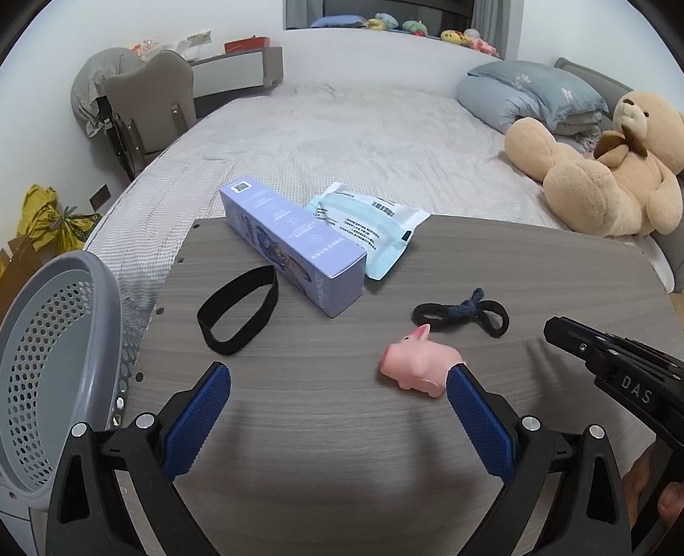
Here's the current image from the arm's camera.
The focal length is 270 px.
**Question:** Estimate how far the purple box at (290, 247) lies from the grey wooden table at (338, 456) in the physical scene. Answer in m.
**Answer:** Approximately 0.128 meters.

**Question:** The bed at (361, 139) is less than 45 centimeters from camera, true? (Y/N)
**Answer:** N.

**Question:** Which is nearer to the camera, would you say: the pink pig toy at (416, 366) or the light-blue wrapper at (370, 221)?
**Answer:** The pink pig toy.

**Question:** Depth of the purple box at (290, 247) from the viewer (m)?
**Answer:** Approximately 0.169 meters.

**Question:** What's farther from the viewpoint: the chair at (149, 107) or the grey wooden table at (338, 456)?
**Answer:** The chair.

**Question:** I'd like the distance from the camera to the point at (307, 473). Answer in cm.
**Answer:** Approximately 11.7 centimeters.

